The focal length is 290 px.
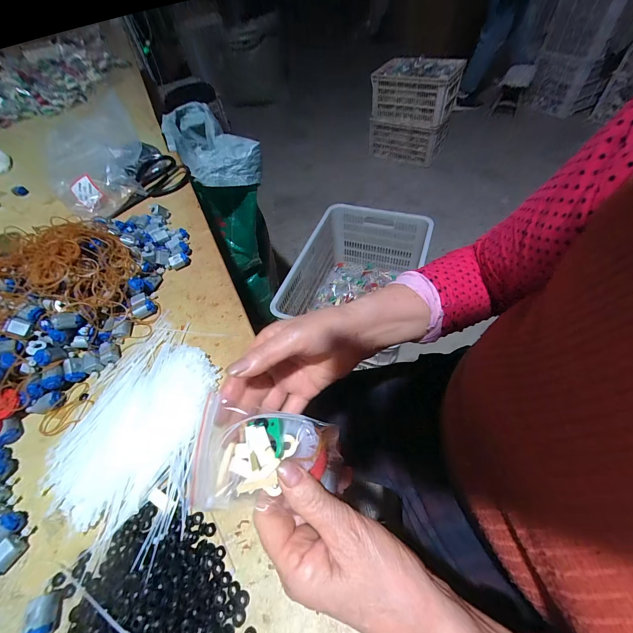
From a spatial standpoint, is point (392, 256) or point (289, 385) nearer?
point (289, 385)

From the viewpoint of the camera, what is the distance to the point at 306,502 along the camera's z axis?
188 mm

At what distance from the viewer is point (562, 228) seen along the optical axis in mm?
221

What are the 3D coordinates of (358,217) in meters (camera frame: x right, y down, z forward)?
(0.170, -0.404, 1.196)

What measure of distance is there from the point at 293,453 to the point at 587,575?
0.626 feet

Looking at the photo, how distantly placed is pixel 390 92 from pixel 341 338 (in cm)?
201.6

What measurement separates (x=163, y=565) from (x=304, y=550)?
140 mm

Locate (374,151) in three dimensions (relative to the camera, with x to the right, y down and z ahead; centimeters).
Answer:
(37.4, -106.1, 189.7)

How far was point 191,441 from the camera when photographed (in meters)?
0.291

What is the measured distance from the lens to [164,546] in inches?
9.71

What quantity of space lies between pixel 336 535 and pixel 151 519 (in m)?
0.191

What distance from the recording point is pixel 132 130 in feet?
1.940

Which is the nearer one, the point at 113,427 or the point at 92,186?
the point at 113,427

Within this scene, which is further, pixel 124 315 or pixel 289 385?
pixel 124 315

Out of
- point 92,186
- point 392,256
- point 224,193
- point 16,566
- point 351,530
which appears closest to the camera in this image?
point 351,530

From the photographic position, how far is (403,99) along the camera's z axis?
1669mm

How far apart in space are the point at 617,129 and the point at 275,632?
42.0 centimetres

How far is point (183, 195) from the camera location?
1.825ft

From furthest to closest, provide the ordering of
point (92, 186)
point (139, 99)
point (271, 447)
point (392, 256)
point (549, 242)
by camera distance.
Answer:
point (392, 256) > point (139, 99) > point (92, 186) > point (549, 242) > point (271, 447)

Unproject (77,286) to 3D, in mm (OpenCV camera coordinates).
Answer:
(-304, -38, 375)

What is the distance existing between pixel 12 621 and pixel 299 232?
1582mm

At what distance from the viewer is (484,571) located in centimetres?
29.5

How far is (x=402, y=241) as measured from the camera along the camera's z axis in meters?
1.217
